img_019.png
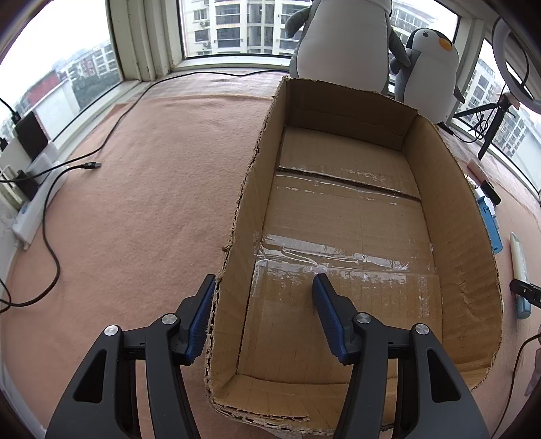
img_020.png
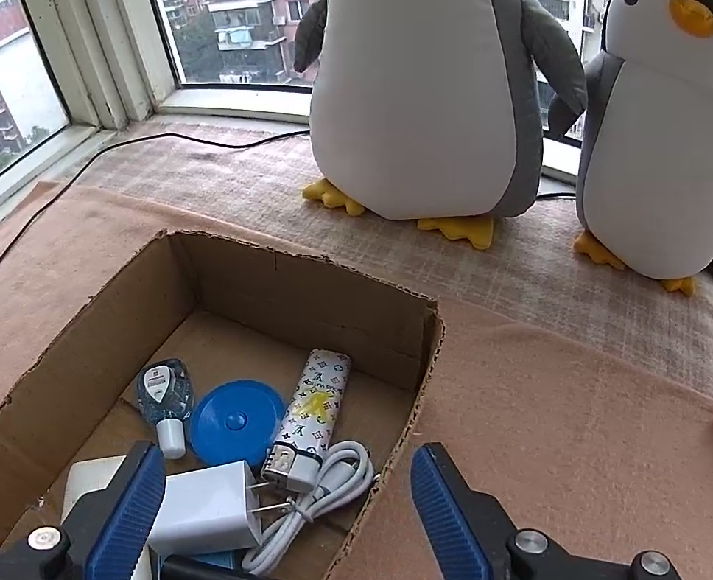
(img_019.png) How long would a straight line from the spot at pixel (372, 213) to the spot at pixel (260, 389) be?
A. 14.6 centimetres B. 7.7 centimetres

A.

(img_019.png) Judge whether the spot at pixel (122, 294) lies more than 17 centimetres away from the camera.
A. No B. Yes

A.

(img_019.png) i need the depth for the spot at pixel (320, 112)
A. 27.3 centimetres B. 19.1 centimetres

B.

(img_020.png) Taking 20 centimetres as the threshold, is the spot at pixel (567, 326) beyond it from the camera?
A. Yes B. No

A.

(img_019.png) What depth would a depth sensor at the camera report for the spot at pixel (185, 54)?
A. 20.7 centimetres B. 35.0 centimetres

B.

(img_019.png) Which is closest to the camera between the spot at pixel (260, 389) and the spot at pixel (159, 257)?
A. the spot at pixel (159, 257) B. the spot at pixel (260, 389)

B.

